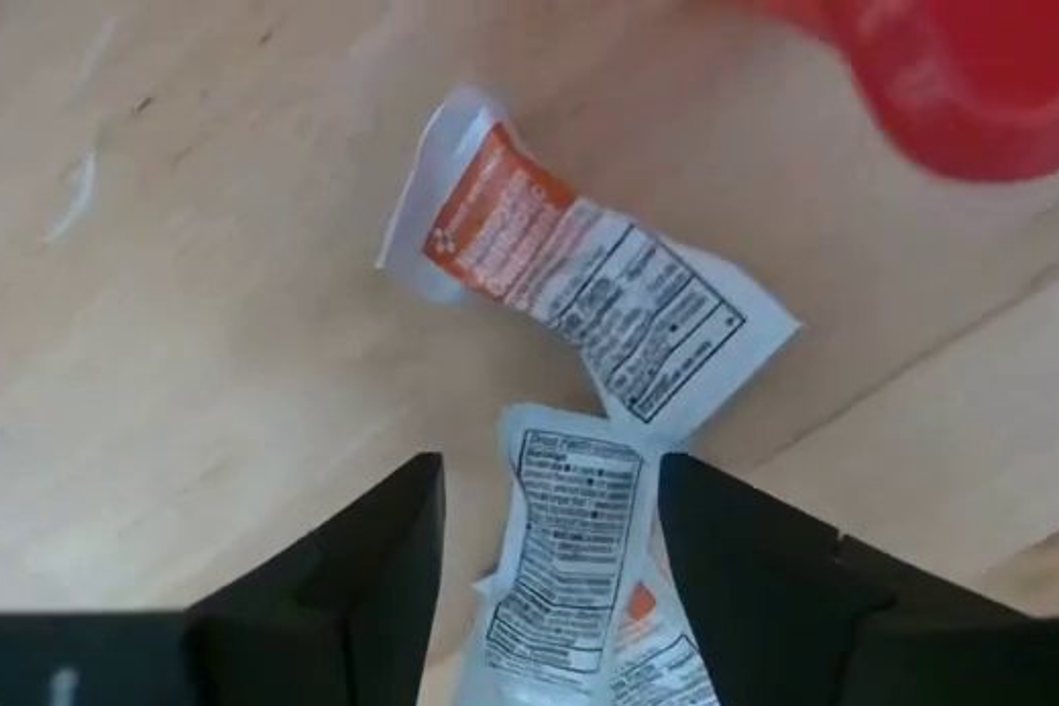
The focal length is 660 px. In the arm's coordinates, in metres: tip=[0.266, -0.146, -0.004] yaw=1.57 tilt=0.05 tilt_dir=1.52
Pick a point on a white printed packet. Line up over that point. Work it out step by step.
White printed packet: pixel (530, 532)
Spot straight below the gripper: (555, 472)
Offset right in the picture ≈ -0.004 m
Offset up in the picture ≈ -0.012 m
Picture right, in the arm's axes = (cos(yaw), sin(yaw)) = (cos(1.57), sin(1.57)) = (0.001, 1.000)
Picture up, in the arm's axes = (-sin(yaw), cos(yaw)) = (-1.000, 0.001)
Move = offset right × picture right + offset up × picture up = -0.004 × (0.001, 1.000) + (-0.012) × (-1.000, 0.001) = (0.012, -0.004) m
New position = tip + move = (0.266, -0.146) + (0.012, -0.004) = (0.278, -0.150) m
Distance to move = √(0.012² + (-0.004)²) = 0.013 m
Lined up already (within 0.02 m)? 0.013 < 0.02, so yes
